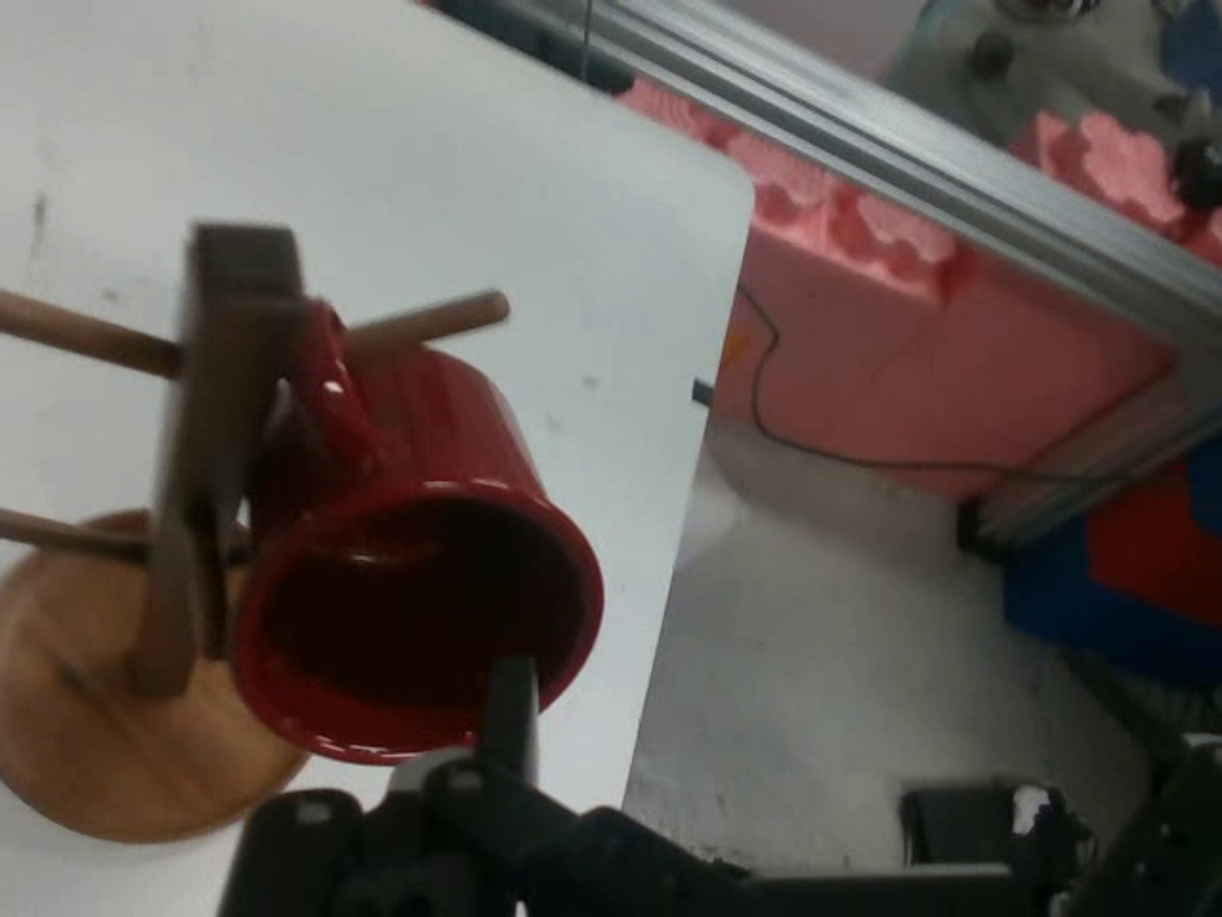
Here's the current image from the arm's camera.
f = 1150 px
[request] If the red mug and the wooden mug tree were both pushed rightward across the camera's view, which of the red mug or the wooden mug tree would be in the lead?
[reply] The red mug
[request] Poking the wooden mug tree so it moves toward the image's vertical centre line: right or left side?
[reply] Left
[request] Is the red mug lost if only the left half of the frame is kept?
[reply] No
